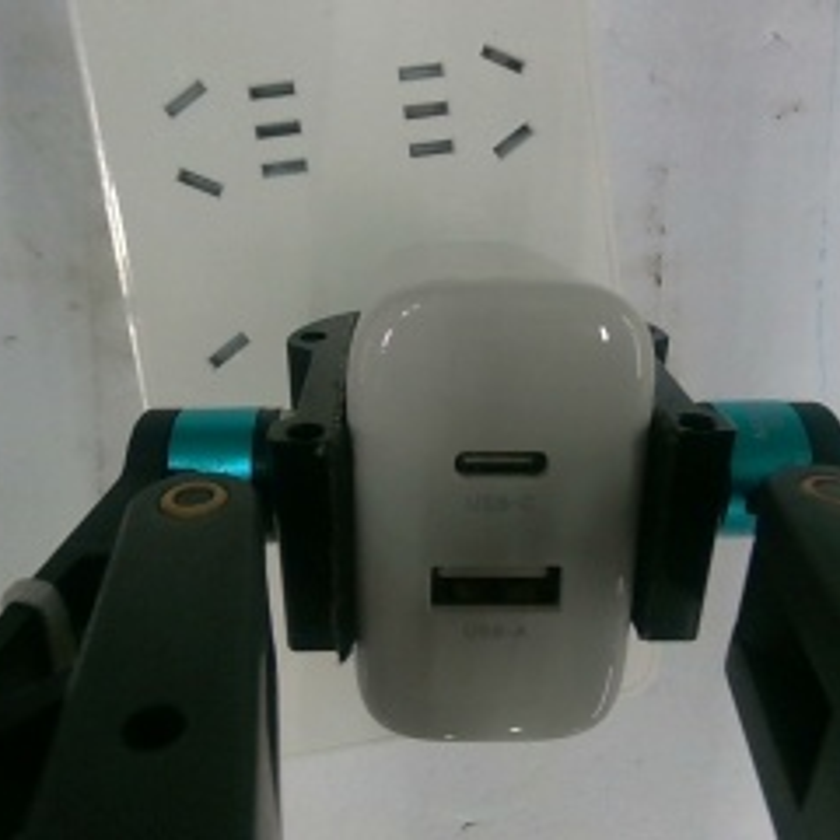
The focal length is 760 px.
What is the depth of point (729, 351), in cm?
17.0
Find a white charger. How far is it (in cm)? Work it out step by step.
Pixel: (495, 526)
Edge pixels: (355, 511), (638, 511)
Size in pixels = 638 − 355 = 283 px
Real size ≈ 2.9 cm
Depth = focal length × real size / size in pixels = 760 × 2.9 / 283 = 7.8 cm
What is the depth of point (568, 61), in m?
0.13
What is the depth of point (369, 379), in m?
0.07
